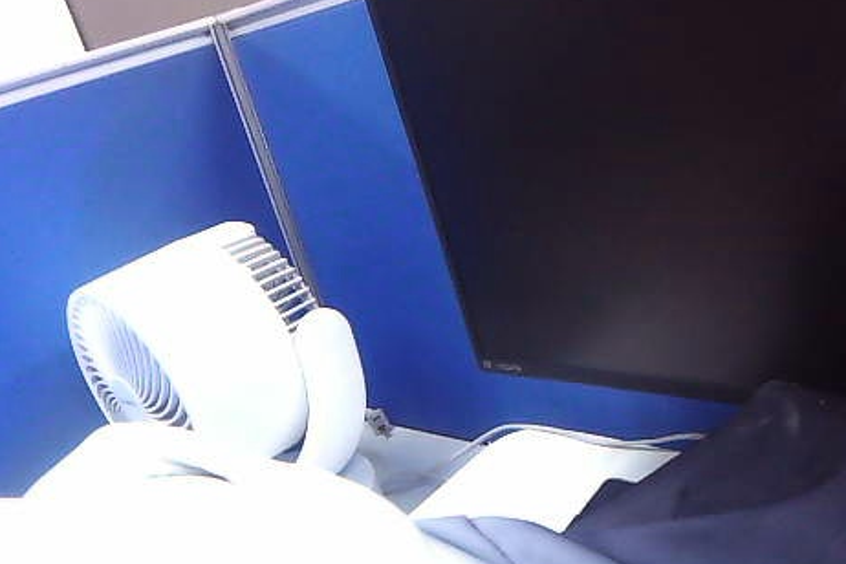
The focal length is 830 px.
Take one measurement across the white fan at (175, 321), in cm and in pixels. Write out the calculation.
Actual size ≈ 26.1 cm
Opposite edges: (71, 296), (359, 366)
Size in pixels = sqrt((359 - 71)^2 + (366 - 296)^2) = 296 px
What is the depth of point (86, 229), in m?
0.849
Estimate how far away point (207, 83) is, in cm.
96.3
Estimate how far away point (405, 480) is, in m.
0.875
